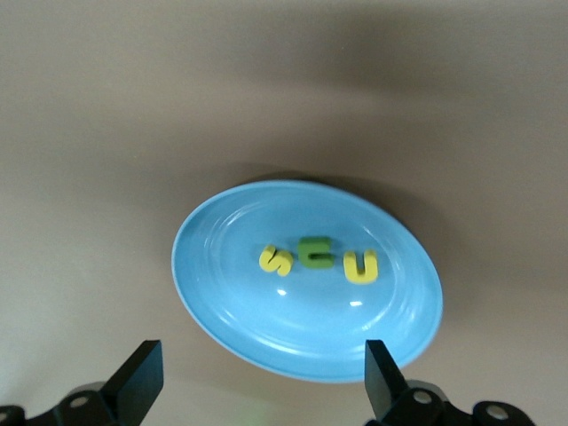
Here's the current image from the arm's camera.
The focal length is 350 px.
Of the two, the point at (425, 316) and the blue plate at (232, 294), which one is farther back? blue plate at (232, 294)
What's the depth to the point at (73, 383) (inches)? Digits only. 18.7
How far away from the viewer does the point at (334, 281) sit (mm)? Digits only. 259
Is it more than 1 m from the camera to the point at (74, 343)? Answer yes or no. No.
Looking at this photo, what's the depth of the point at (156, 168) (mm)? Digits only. 243
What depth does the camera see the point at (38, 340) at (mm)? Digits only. 423
